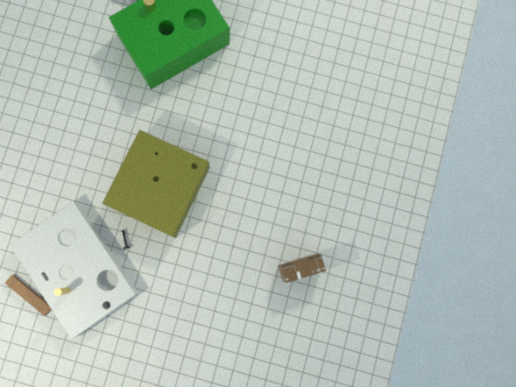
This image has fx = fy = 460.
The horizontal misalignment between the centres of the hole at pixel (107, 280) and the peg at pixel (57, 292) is 2.8 inches.
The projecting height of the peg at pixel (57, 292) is 1.8 inches.
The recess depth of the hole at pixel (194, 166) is 0.3 inches.
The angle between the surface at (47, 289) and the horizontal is 0 degrees.
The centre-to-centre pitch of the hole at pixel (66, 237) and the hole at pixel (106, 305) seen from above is 5.5 inches.
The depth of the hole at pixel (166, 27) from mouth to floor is 1.9 inches.
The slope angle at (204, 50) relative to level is 90 degrees.
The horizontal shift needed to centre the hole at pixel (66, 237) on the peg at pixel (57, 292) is 3.7 inches.
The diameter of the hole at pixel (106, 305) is 0.6 inches.
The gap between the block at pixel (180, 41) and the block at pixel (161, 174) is 3.7 inches.
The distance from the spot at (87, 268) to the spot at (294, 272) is 14.4 inches.
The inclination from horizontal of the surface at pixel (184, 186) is 0 degrees.
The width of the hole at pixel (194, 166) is 0.5 inches.
